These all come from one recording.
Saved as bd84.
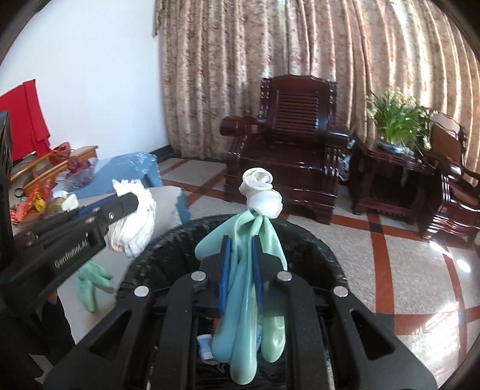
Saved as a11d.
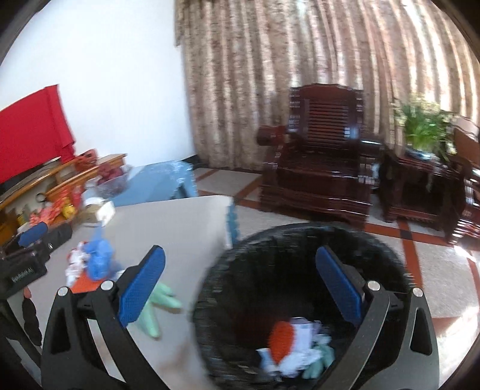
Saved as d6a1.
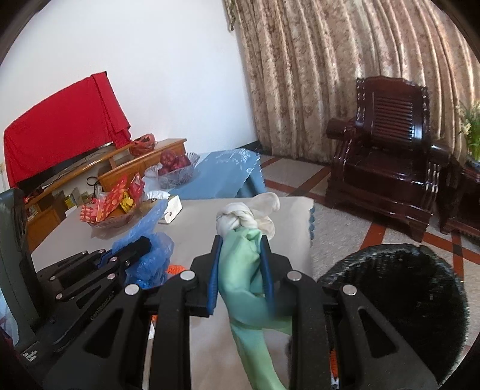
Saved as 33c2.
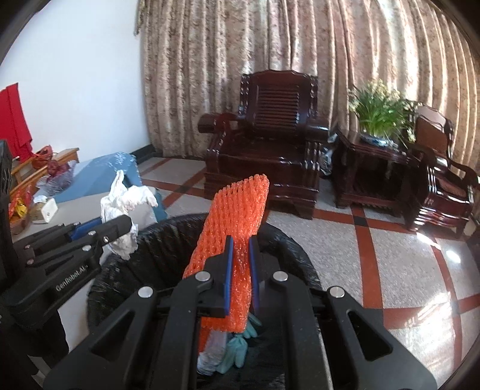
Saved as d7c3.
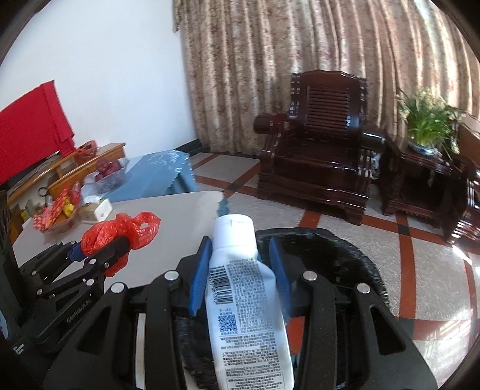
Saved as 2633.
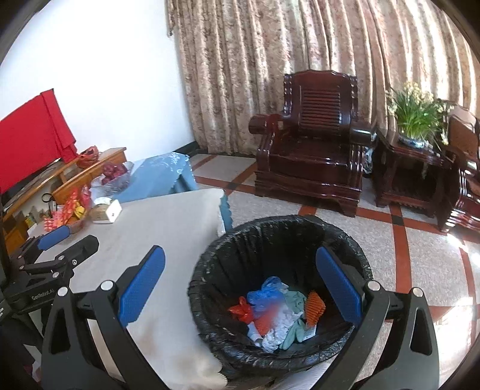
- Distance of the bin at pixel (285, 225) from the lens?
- 0.418 m
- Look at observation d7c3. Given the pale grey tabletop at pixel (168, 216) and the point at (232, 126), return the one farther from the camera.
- The point at (232, 126)
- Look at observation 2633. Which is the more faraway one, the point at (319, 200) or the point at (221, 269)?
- The point at (319, 200)
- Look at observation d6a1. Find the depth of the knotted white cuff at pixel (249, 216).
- 0.127 m
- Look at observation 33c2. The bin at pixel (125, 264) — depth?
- 0.258 m
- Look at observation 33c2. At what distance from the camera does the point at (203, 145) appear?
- 2.064 m
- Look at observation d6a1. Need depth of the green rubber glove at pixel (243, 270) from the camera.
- 0.096 m
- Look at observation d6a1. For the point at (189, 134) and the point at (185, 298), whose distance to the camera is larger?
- The point at (189, 134)
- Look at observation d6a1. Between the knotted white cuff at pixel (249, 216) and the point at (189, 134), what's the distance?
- 2.064 m
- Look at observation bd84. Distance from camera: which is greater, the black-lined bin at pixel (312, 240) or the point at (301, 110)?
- The point at (301, 110)
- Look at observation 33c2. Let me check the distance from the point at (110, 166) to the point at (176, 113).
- 1.505 m
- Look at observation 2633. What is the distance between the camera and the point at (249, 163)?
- 2.063 m
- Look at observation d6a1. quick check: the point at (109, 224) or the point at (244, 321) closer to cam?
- The point at (244, 321)
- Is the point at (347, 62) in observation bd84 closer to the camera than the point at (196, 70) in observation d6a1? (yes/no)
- Yes
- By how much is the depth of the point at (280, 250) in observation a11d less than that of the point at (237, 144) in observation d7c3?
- 1.898 m
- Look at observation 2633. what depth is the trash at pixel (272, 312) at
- 0.422 m
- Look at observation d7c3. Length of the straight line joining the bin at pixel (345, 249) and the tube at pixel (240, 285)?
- 0.286 m
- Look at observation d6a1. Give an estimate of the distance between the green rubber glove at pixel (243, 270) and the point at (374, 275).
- 0.320 m
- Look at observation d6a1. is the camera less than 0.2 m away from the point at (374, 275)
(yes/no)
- No
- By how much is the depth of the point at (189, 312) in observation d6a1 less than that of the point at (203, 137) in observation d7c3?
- 2.451 m
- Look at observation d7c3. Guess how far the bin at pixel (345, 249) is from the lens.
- 0.291 m
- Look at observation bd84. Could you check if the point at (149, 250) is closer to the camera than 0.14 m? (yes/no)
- No
